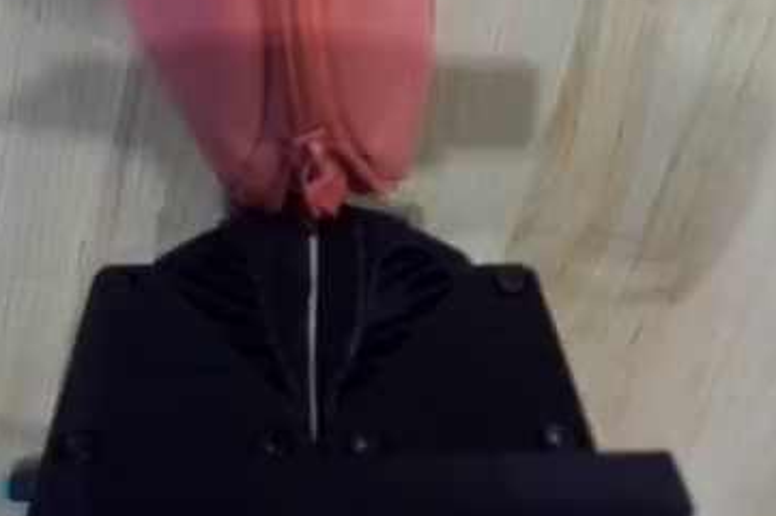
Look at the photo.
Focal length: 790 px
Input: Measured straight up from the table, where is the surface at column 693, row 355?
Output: roughly 0.0 centimetres
